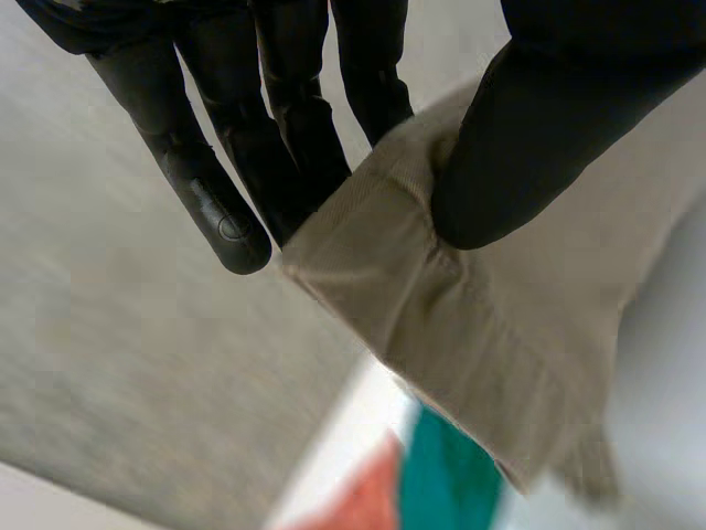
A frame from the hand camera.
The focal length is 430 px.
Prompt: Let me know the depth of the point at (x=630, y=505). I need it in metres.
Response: 0.308

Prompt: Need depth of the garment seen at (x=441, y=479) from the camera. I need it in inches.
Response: 14.8

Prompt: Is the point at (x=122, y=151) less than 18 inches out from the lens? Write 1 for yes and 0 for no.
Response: 0

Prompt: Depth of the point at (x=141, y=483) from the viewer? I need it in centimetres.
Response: 65.3

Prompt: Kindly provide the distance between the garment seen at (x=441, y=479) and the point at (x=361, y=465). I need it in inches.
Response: 10.6

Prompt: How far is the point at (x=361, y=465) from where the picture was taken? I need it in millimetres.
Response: 618

